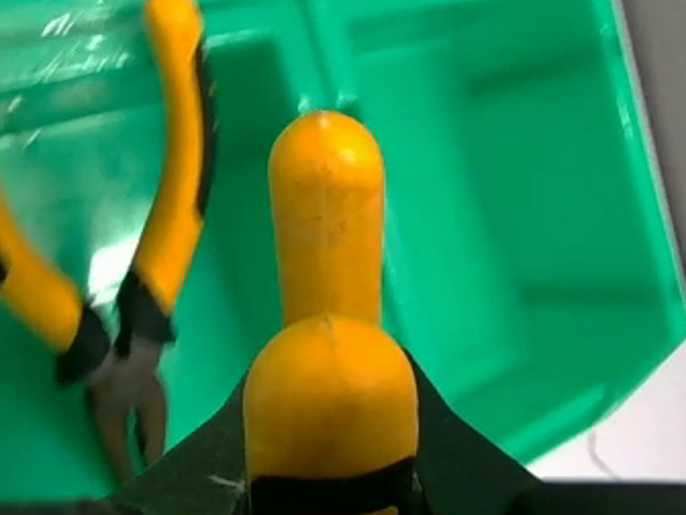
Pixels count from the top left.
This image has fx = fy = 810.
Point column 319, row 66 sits 0.211 m from the camera.
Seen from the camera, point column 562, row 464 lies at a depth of 0.366 m.
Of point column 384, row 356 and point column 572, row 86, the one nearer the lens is point column 384, row 356.
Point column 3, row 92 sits 0.173 m from the camera.
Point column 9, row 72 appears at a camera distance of 0.171 m.
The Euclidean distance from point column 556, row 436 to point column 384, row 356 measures 0.242 m.
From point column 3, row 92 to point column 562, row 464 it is 0.290 m.
